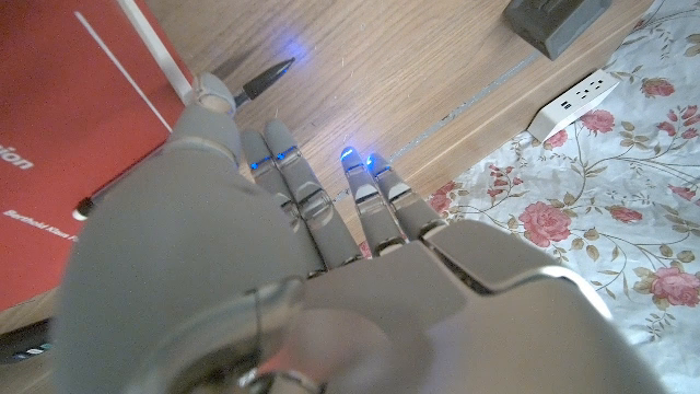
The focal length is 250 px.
Operator: Please report the distance between the lens and the spot at (537,25).
Robot: about 22.7 centimeters
Operator: How far back from the lens is the pencil?
Robot: about 16.7 centimeters
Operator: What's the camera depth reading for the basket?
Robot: I don't see any basket in this image.
